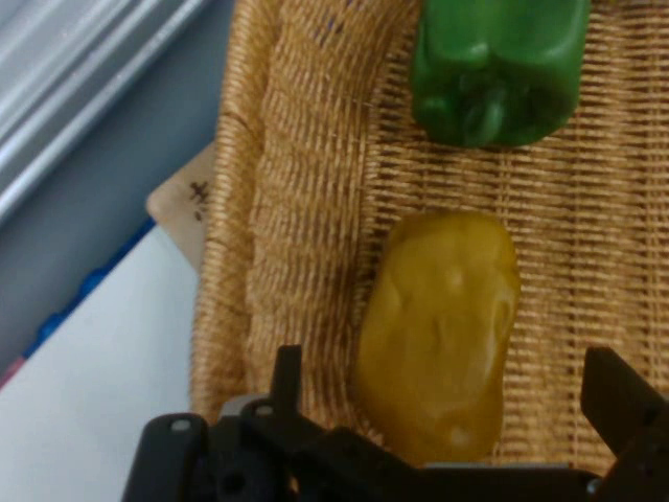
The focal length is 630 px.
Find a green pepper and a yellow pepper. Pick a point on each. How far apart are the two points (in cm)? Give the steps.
Green pepper: pixel (501, 64), depth ≈ 21.9 cm
Yellow pepper: pixel (439, 329), depth ≈ 21.1 cm
Gap in the image plane ≈ 9.4 cm
Depth gap = 21.9 - 21.1 = 0.8 cm
Distance = √(gap in the image plane² + depth gap²) = √(9.4² + 0.8²) = 9.4 cm
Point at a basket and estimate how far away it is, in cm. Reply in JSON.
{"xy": [283, 209], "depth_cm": 25.3}
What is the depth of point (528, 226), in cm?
25.5
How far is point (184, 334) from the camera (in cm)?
29.5
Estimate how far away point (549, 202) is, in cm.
25.6
